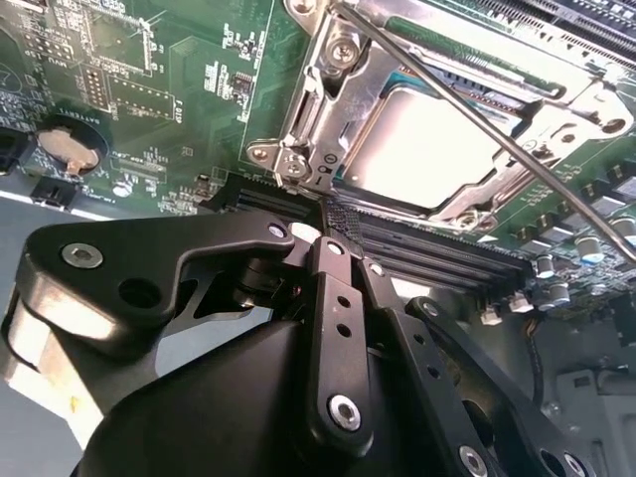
Can you tell how far point (154, 192) is from the camera? (in cm) Number only. -> 16.7
Can you tell how far point (439, 218) is from the camera? (in cm) Number only. -> 14.8
Can you tell how far point (37, 110) is from the camera? (in cm) Number only. -> 13.5
Can you tell how far point (429, 280) is from the camera? (in cm) Number only. -> 20.1
Can you tell how far point (240, 402) is from the camera? (in cm) Number only. -> 6.4
Can you tell how far point (319, 80) is from the camera? (in cm) Number only. -> 10.6
Depth estimate for point (106, 72), please. (in cm) Number only. -> 11.8
How distant is point (240, 402) from point (106, 72)? (in cm) Number only. -> 10.7
